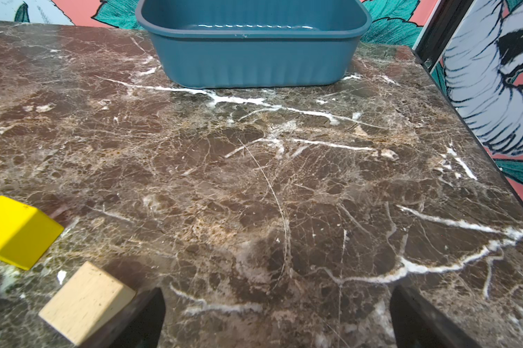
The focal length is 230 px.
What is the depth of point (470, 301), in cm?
15.8
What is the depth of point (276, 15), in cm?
34.1
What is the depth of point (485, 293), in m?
0.161
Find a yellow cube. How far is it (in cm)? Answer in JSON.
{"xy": [10, 232], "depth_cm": 13.6}
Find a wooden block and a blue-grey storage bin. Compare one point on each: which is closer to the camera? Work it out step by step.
Wooden block: at (92, 297), depth ~ 12.8 cm
Blue-grey storage bin: at (228, 18), depth ~ 33.8 cm
Depths: 12.8 < 33.8
Closer to the camera: wooden block
